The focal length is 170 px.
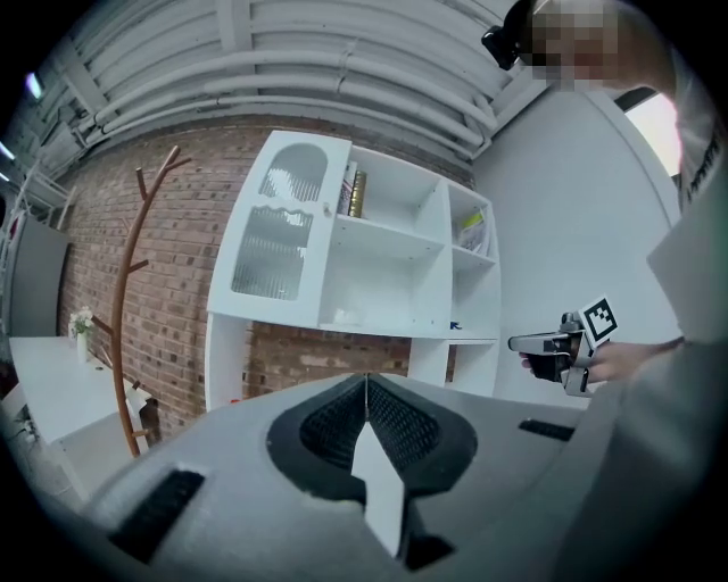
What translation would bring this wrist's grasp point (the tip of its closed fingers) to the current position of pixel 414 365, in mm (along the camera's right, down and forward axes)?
(204, 261, 559)

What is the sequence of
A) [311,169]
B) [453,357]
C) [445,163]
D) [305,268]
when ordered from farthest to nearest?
1. [445,163]
2. [453,357]
3. [311,169]
4. [305,268]

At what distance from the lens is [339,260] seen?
0.707 meters

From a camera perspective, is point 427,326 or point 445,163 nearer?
point 427,326

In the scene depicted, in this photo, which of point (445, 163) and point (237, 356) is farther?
point (445, 163)

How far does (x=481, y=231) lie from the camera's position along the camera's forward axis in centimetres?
67.1

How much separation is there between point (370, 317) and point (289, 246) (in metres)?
0.430

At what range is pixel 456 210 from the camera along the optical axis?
77.3 cm

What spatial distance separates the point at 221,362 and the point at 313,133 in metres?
1.299

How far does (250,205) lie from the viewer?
0.407 metres

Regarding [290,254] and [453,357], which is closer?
[290,254]

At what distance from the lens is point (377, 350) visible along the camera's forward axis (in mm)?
776

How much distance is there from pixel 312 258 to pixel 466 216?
837 millimetres

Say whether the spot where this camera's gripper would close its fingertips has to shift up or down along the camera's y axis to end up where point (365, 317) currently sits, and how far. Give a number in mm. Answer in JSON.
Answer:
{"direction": "down", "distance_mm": 61}

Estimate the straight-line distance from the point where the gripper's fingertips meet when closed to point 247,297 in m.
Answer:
0.407

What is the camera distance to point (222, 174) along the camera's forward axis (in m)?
0.687

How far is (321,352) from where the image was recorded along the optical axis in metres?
0.716

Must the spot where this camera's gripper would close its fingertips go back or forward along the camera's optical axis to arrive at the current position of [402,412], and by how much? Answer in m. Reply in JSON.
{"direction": "back", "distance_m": 0.039}

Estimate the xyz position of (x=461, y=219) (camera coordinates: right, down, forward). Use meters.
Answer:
(0.537, -0.389, 0.836)

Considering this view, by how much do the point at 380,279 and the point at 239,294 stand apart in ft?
1.750

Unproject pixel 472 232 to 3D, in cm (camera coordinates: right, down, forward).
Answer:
(53.1, -28.3, 73.5)

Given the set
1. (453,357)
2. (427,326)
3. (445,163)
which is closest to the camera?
(427,326)

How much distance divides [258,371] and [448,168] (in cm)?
177.0

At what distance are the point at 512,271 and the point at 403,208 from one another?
2.479 ft

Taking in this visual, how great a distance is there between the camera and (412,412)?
0.213 feet

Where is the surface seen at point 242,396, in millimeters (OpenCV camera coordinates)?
(-537, 472, 599)

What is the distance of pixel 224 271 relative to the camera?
373 millimetres
